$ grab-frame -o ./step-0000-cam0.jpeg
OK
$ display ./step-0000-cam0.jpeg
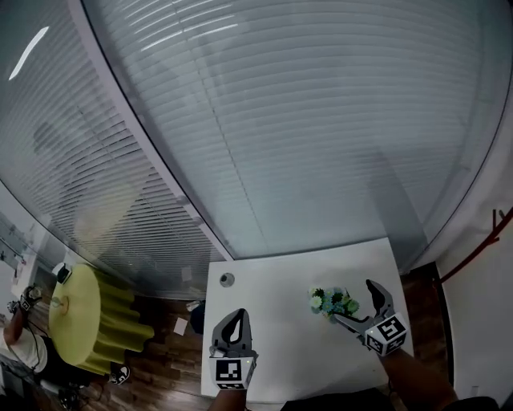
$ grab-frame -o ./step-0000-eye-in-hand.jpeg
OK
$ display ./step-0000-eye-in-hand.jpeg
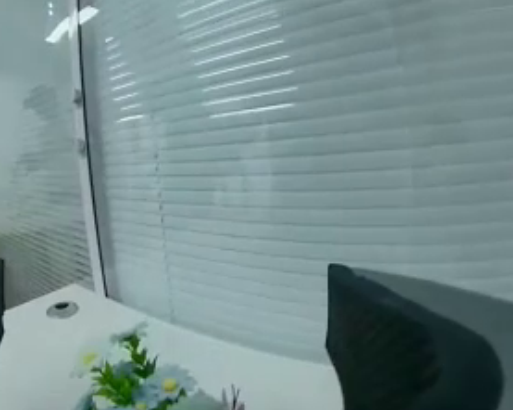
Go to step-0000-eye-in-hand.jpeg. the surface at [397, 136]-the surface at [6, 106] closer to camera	The surface at [397, 136].
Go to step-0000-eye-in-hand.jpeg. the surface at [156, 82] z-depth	38.2 centimetres.
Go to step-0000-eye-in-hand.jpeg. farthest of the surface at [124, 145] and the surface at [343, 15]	The surface at [124, 145].
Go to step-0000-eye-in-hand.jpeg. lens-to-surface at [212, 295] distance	44.5 centimetres.
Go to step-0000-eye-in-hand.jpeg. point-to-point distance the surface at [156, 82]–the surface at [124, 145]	12.9 centimetres.
